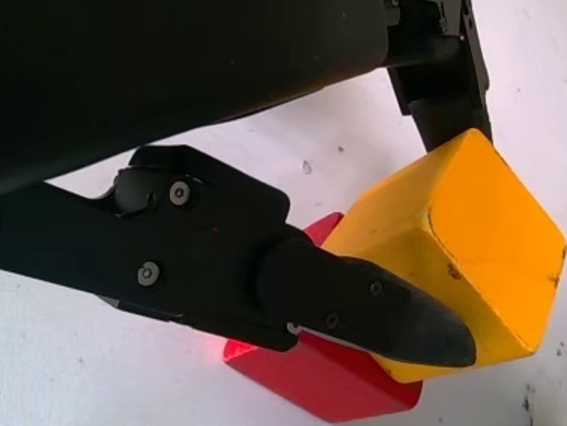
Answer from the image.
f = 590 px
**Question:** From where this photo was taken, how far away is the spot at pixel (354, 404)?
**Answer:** around 19.0 centimetres

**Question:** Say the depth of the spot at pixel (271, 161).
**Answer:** around 22.8 centimetres

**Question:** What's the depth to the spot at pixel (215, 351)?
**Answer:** around 19.6 centimetres

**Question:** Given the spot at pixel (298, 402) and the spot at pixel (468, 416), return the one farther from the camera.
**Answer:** the spot at pixel (468, 416)

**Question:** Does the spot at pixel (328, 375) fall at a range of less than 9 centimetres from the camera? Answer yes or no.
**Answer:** no

